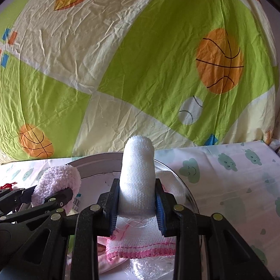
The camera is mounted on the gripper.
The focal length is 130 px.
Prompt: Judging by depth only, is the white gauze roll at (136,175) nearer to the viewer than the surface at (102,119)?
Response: yes

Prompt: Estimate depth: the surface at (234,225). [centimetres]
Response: 13.2 centimetres

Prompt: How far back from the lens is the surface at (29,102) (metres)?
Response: 0.246 metres

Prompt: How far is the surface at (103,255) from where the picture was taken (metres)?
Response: 0.112 metres

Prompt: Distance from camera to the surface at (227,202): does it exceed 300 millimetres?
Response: no

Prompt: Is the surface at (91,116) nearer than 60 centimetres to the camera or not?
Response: yes

